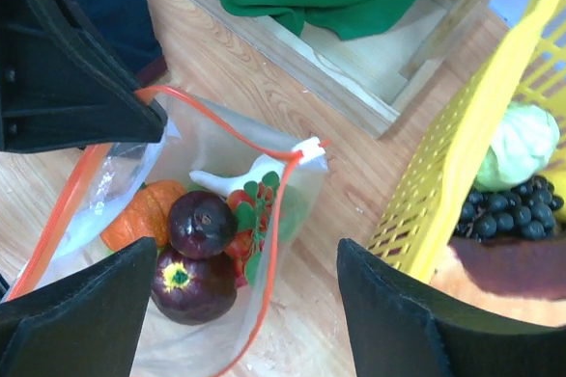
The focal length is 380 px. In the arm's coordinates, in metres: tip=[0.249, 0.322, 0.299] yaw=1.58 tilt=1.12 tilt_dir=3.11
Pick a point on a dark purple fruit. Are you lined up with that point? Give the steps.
Dark purple fruit: at (203, 226)
Spot straight below the gripper: (235, 272)
Gap right in the image ≈ -0.025 m
Gap up in the image ≈ 0.028 m
Image right, in the arm's axes = (cos(yaw), sin(yaw)) = (cos(1.58), sin(1.58)) = (-0.009, 1.000)
Image up, in the arm's axes = (-sin(yaw), cos(yaw)) = (-1.000, -0.009)
Move = gap right × image right + gap up × image up = -0.025 × (-0.009, 1.000) + 0.028 × (-1.000, -0.009) = (-0.028, -0.025) m
Target = tip + move = (0.249, 0.322) + (-0.028, -0.025) = (0.221, 0.297) m
Distance to move = √((-0.028)² + (-0.025)²) = 0.038 m
Lined up (within 0.02 m)? 0.038 ≥ 0.02, so no
